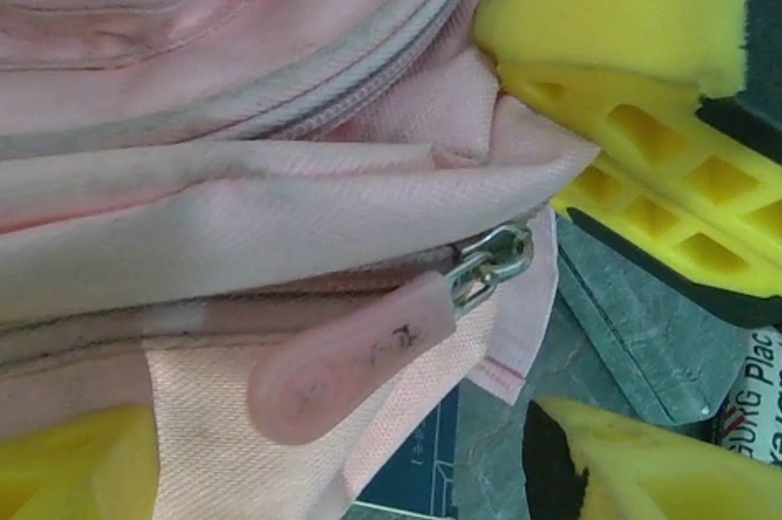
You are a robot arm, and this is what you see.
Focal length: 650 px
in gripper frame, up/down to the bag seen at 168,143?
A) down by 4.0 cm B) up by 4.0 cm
B
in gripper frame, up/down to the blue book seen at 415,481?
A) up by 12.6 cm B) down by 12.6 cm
B
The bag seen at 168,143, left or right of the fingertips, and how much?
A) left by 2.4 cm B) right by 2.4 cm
A
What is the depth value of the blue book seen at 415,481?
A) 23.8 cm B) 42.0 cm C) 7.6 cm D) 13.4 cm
A
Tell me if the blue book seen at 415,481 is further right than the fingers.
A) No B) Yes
B
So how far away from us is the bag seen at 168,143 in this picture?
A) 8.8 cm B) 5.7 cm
A
